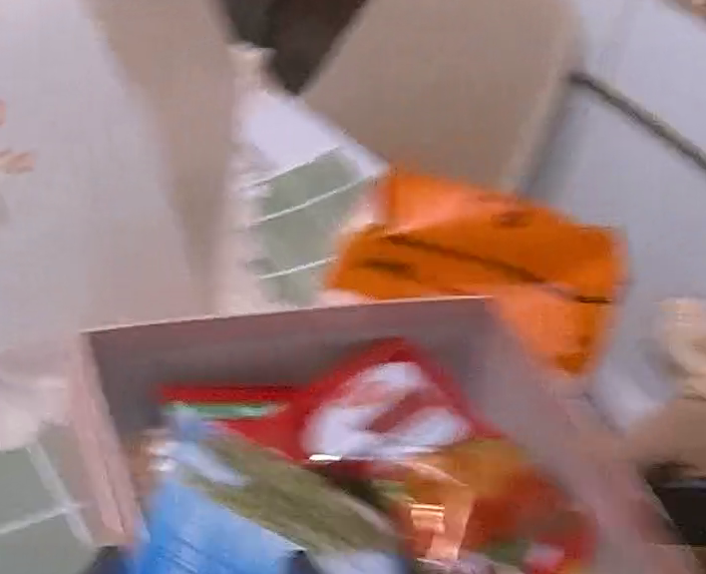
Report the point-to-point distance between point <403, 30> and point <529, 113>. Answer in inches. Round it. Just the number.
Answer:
10
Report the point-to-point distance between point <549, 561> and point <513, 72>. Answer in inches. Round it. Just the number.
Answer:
39
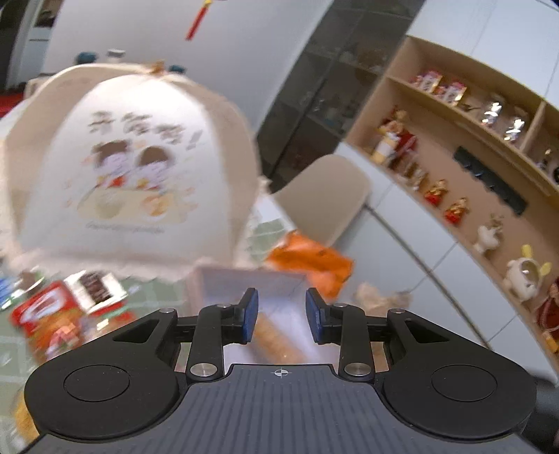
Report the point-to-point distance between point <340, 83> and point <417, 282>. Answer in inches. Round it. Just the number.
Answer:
49
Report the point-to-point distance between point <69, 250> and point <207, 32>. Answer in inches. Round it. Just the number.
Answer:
69
